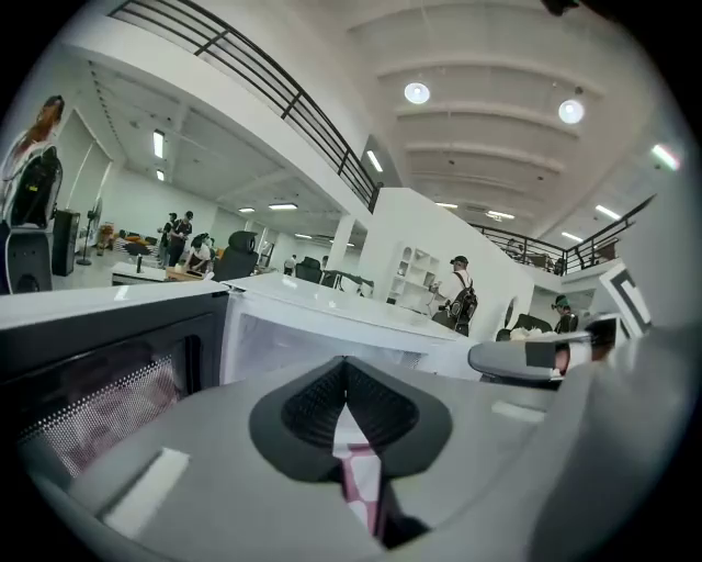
The image puts the microwave at (329, 329) at a depth of 19.5 centimetres.
The image puts the spot at pixel (377, 404) at a depth of 7.4 centimetres.
The image puts the spot at pixel (463, 359) at a depth of 22.9 centimetres.
The image puts the spot at pixel (344, 326) at a depth of 19.8 centimetres.
The image puts the spot at pixel (357, 325) at a depth of 20.1 centimetres.
The image puts the spot at pixel (368, 401) at a depth of 8.1 centimetres.
The spot at pixel (216, 289) is at a depth of 13.5 centimetres.
